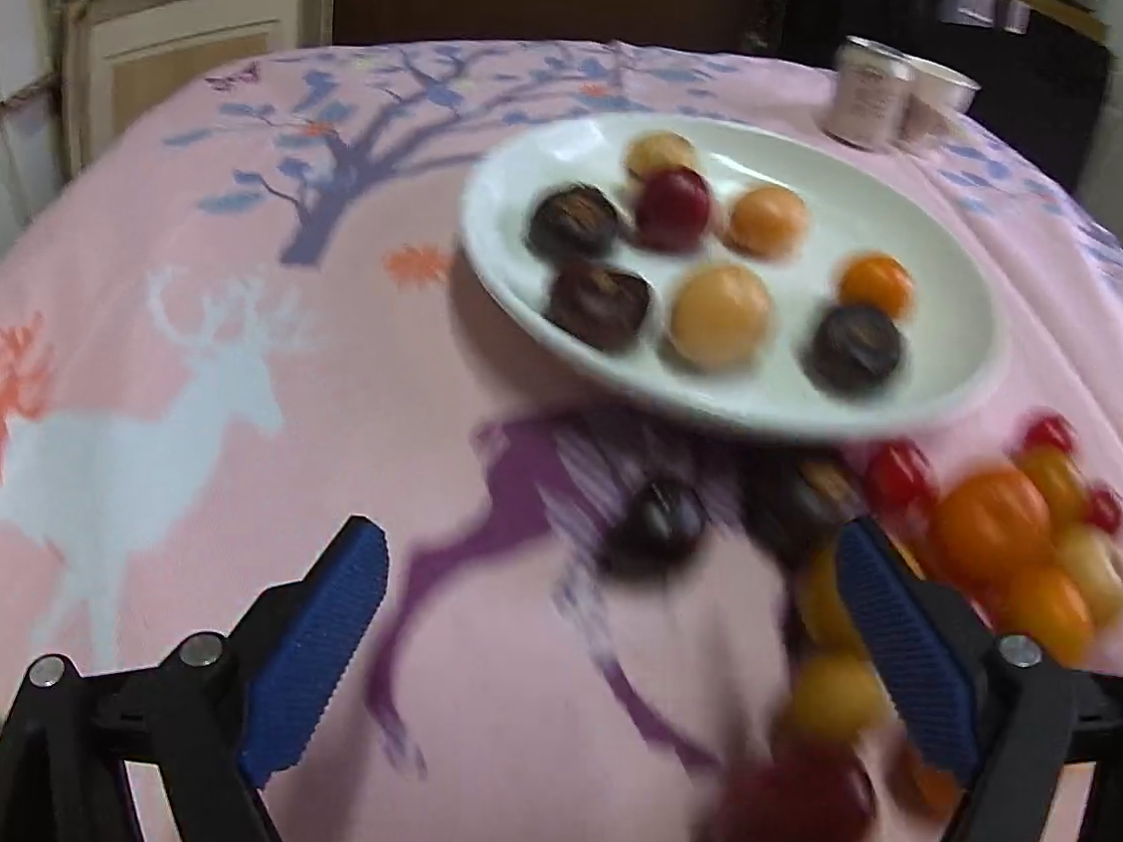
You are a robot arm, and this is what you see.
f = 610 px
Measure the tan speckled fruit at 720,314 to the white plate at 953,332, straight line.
I get 13.1 centimeters.
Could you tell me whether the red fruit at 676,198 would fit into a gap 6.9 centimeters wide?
yes
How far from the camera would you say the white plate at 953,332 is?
I'd estimate 25.6 centimeters.
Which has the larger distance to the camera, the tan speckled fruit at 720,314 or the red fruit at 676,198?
It's the red fruit.
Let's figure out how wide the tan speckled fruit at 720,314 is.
Roughly 3.6 centimeters.
